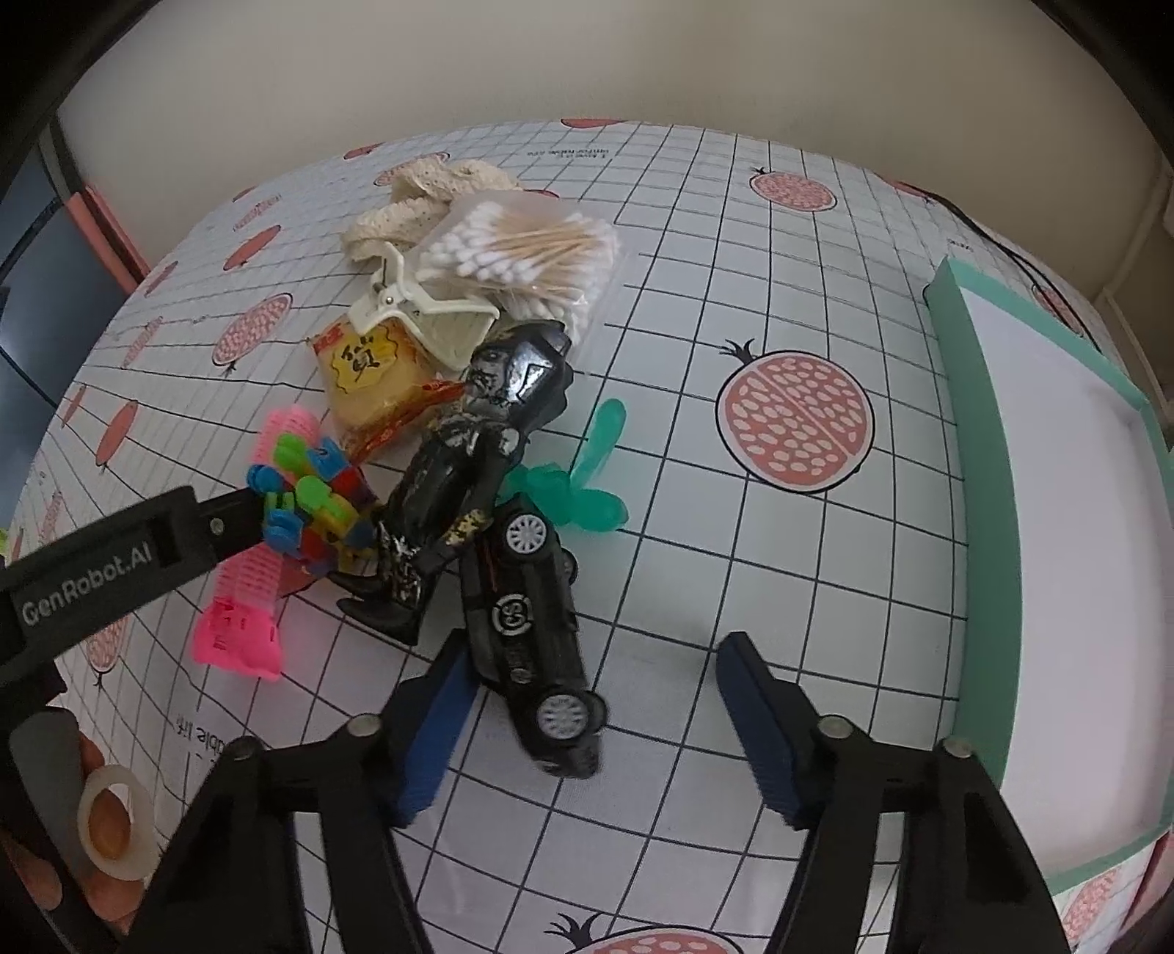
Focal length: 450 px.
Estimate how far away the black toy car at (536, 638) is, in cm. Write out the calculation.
Real span ~ 2.7 cm
Edges: (471, 653), (578, 630)
Apparent span = sqrt((578 - 471)**2 + (653 - 630)**2) = 109 px
Depth = focal length * real span / apparent span = 450 * 2.7 / 109 = 11.1 cm
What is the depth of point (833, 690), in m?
0.116
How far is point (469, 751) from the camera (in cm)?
11.7
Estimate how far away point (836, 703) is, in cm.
11.4
